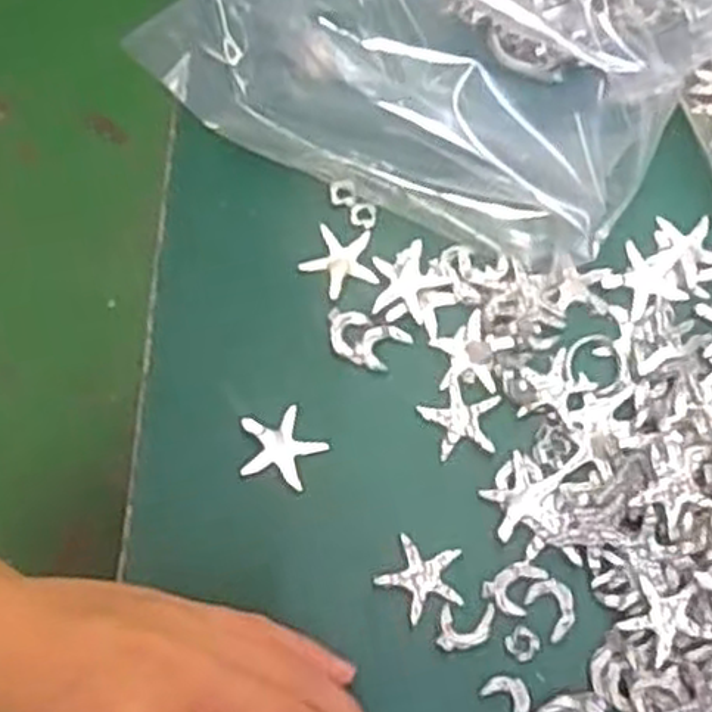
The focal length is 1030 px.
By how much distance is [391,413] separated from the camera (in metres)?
0.358

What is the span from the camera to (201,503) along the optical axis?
13.65 inches

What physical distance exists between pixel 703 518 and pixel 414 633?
10.1cm

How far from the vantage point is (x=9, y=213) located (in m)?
1.192

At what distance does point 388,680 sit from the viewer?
331 millimetres

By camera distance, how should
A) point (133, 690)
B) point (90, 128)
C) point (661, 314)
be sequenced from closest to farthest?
1. point (133, 690)
2. point (661, 314)
3. point (90, 128)

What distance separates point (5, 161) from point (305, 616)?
3.242 ft

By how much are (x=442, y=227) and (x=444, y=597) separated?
13.3cm

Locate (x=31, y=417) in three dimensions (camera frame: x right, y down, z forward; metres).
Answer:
(-0.365, 0.070, 1.159)

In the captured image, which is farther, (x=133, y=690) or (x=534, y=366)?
(x=534, y=366)

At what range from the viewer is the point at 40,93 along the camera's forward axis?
119.4 centimetres

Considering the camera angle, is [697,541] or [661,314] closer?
[697,541]

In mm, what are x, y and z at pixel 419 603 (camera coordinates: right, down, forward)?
(21, 81, 336)

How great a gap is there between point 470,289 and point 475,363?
2.8 cm

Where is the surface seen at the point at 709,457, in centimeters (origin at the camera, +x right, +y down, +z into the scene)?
(11.4, 3.3, 33.2)

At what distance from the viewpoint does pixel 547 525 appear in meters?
0.339

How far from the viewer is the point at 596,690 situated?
1.074ft

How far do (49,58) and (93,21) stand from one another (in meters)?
0.067

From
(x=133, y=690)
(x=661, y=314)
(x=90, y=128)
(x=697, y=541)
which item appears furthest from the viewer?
(x=90, y=128)

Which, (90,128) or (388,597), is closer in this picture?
(388,597)

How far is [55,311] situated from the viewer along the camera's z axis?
3.881 ft

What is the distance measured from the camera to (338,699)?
309mm

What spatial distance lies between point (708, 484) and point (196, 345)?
178 mm
